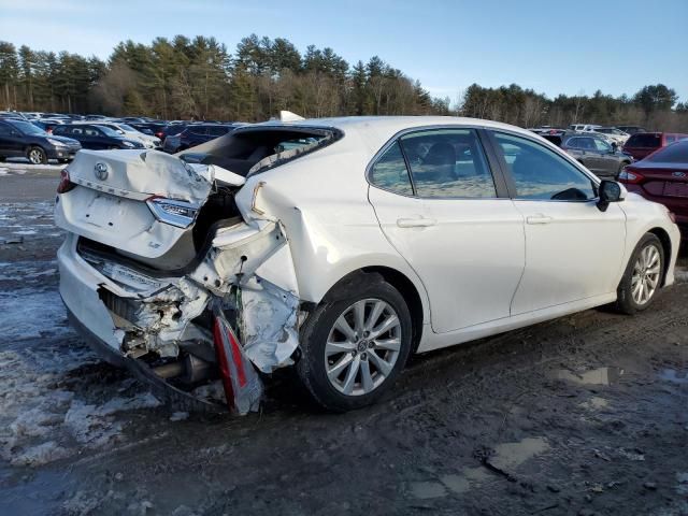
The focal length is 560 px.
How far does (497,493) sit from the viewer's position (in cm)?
263

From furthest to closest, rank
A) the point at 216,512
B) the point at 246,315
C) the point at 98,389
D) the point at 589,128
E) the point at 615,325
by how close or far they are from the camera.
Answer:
1. the point at 589,128
2. the point at 615,325
3. the point at 98,389
4. the point at 246,315
5. the point at 216,512

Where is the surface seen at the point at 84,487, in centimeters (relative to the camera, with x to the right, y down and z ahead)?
(-119, 105, 258)

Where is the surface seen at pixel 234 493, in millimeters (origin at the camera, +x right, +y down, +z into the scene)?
(-499, 1079, 2572)

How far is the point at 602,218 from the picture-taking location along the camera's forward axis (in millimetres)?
4539

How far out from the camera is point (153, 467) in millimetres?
2742

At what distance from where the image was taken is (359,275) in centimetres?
321

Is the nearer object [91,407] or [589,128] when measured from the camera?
[91,407]

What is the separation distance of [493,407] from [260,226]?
180 centimetres

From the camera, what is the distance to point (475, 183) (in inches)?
151

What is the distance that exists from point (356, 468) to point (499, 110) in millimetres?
69021

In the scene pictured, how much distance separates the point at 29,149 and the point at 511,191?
21083 millimetres

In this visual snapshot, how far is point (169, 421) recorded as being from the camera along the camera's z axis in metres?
3.16

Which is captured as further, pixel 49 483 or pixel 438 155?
pixel 438 155

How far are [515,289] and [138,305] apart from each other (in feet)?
8.21

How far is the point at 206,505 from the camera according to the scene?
2.49 metres

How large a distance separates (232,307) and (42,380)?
4.99 ft

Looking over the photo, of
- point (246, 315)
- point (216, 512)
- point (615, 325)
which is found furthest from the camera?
point (615, 325)

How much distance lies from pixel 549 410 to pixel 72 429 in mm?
2740

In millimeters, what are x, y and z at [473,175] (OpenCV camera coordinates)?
(890, -565, 3865)

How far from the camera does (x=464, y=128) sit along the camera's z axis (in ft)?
13.0

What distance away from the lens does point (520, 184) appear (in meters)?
4.10

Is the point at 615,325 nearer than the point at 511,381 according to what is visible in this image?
No
